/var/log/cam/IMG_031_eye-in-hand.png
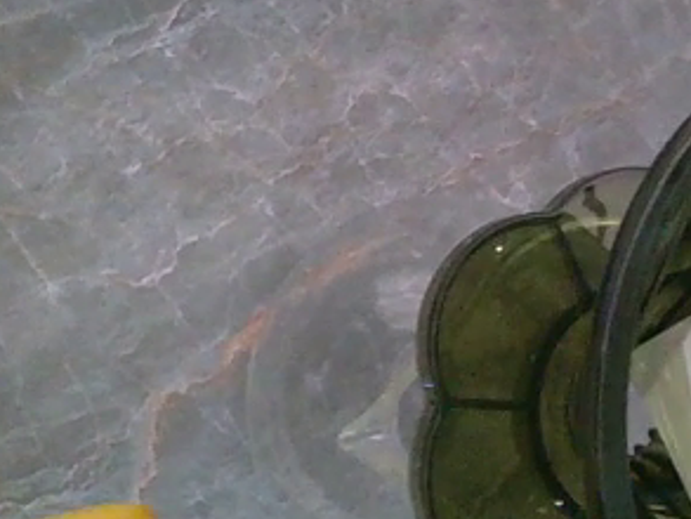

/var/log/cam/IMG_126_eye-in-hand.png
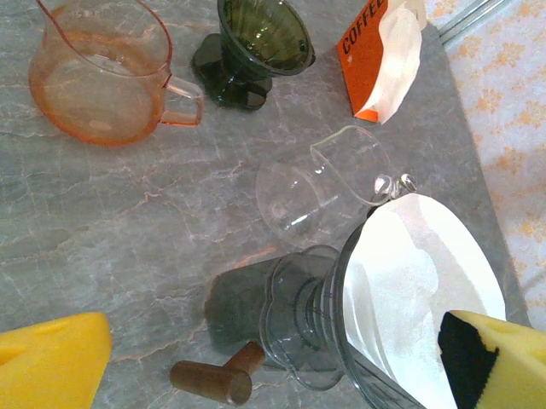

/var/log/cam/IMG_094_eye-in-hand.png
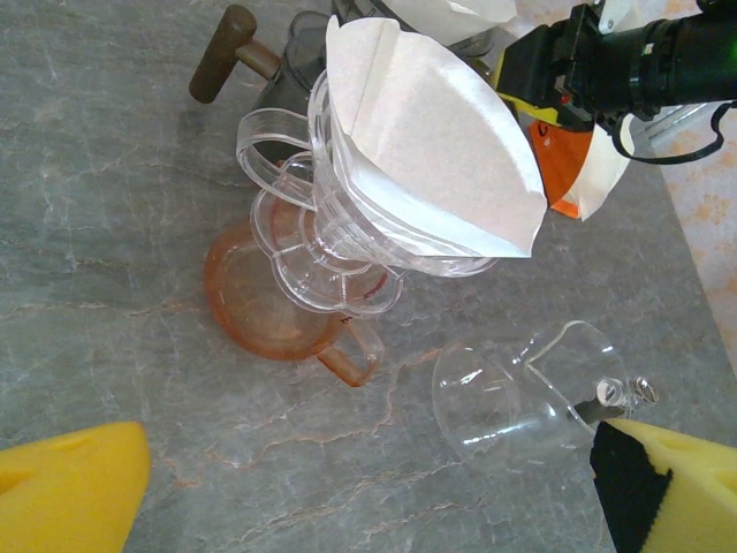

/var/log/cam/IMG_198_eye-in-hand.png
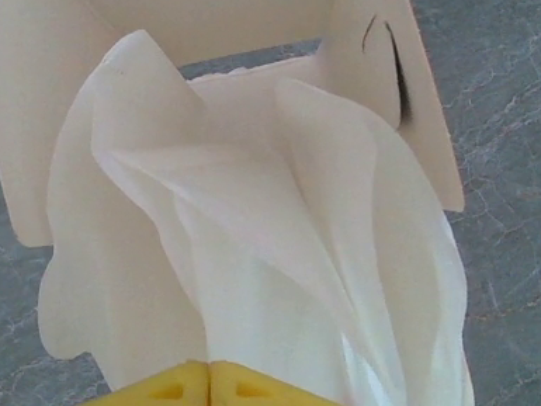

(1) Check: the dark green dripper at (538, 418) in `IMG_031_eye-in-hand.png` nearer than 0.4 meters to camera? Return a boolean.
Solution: true
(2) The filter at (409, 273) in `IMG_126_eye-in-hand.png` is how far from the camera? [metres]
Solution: 0.159 meters
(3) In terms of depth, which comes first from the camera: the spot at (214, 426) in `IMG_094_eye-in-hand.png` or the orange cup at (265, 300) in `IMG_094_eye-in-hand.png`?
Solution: the spot at (214, 426) in `IMG_094_eye-in-hand.png`
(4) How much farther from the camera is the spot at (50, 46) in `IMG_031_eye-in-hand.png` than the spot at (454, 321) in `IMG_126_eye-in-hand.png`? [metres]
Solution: 0.185 meters
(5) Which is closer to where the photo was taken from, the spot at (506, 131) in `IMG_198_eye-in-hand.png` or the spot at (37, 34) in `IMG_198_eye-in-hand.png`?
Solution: the spot at (37, 34) in `IMG_198_eye-in-hand.png`
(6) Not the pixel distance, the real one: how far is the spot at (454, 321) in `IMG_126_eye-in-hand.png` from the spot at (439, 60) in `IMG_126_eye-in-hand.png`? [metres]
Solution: 0.800 meters
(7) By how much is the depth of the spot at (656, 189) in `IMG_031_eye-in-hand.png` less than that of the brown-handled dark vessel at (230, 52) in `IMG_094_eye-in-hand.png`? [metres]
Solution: 0.177 meters
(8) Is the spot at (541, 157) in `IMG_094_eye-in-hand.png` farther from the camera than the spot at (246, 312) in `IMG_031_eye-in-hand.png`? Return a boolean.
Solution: true
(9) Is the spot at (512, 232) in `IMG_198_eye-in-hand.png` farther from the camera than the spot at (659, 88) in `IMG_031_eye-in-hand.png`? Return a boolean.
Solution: false
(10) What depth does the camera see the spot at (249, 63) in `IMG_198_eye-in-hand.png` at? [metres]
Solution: 0.197 meters
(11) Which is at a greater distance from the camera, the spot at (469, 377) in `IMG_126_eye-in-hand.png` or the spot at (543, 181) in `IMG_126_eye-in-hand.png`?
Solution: the spot at (543, 181) in `IMG_126_eye-in-hand.png`
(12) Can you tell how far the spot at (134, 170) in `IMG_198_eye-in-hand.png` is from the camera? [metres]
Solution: 0.084 meters
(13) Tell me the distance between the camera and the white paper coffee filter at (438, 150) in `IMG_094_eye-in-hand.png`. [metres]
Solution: 0.176 meters
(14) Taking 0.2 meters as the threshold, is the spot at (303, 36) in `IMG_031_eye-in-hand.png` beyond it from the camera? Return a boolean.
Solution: true
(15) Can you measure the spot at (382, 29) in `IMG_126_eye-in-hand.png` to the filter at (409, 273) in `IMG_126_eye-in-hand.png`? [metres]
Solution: 0.377 meters
